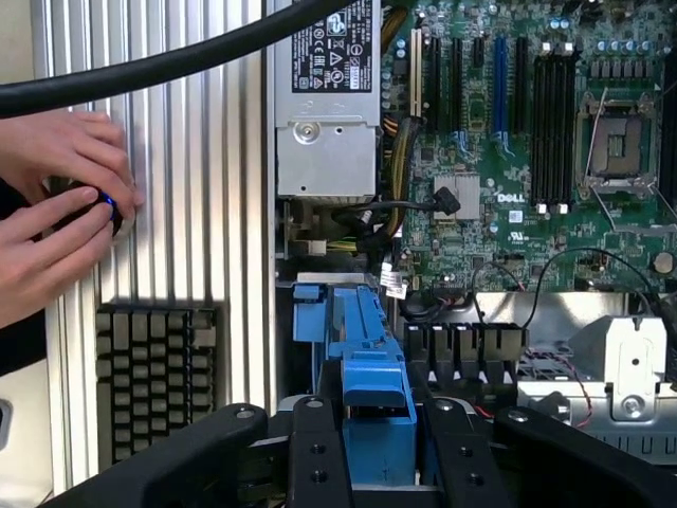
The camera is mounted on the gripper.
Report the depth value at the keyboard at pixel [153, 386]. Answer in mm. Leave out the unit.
416
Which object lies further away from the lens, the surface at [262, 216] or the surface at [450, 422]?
surface at [262, 216]
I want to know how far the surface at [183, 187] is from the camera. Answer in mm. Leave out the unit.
440
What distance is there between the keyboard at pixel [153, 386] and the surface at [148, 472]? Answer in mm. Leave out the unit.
378
